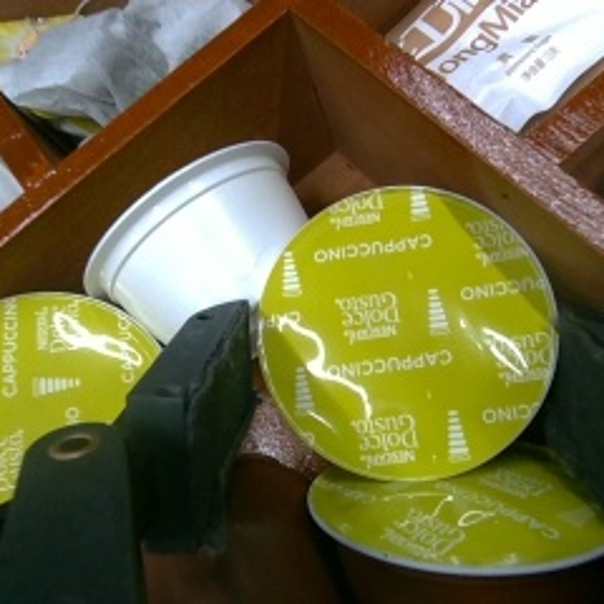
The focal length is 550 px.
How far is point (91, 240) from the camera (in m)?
0.12
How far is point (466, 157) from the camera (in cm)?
9.4
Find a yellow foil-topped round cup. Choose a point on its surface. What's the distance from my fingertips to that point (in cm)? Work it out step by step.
Where the fingertips would meet: pixel (392, 333), depth: about 11.2 cm
Yellow foil-topped round cup: pixel (406, 308), depth: about 9.8 cm
Ahead = object depth - fingertip depth = 9.8 - 11.2 = -1.4 cm
Right of the fingertips: about 0.1 cm
Down from the fingertips: about -0.5 cm
Distance = sqrt(ahead^2 + right^2 + down^2) = sqrt((-1.4)^2 + 0.1^2 + (-0.5)^2) = 1.5 cm
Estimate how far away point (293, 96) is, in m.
0.13
